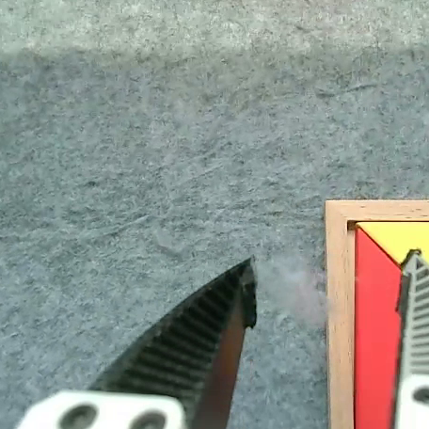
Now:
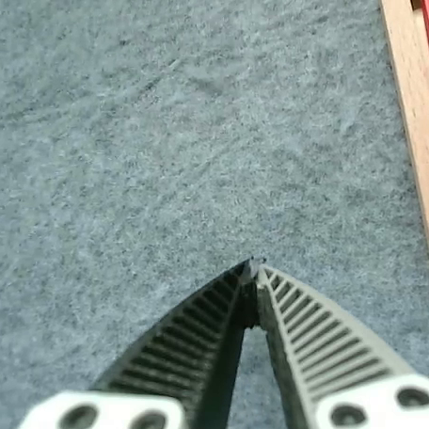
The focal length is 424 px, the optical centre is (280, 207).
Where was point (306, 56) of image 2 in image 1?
[258, 244]
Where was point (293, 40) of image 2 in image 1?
[249, 226]
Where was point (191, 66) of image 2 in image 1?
[156, 226]
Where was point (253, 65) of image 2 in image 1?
[212, 239]
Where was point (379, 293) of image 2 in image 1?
out of view
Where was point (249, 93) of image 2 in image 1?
[205, 266]
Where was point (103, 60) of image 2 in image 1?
[70, 196]
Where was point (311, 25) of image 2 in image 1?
[267, 217]
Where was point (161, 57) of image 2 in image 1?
[128, 209]
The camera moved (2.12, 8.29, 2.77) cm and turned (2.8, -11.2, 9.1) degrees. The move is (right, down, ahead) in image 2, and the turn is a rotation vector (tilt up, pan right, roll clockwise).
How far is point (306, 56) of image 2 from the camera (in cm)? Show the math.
Same point in image 1: (258, 244)
Lens distortion: small
Without the rotation = (258, 244) rotated by (-2.8, 11.2, -9.1) degrees = (349, 262)
Disparity in y = 262 - 56 = 206 px
Pixels from centre = 262 - 207 = 55 px
Depth = (focal length · move down - pixels from centre · move ahead) / disparity = (424 · 8.29 - 55 · 2.77) / 206 = (3514.96 - 152.35) / 206 = 3362.61 / 206 = 16.3 cm
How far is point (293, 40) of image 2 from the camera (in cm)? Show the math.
Same point in image 1: (249, 226)
Lens distortion: small
Without the rotation = (249, 226) rotated by (-2.8, 11.2, -9.1) degrees = (337, 245)
Disparity in y = 245 - 40 = 205 px
Pixels from centre = 245 - 207 = 38 px
Depth = (focal length · move down - pixels from centre · move ahead) / disparity = (424 · 8.29 - 38 · 2.77) / 205 = (3514.96 - 105.26) / 205 = 3409.7 / 205 = 16.6 cm
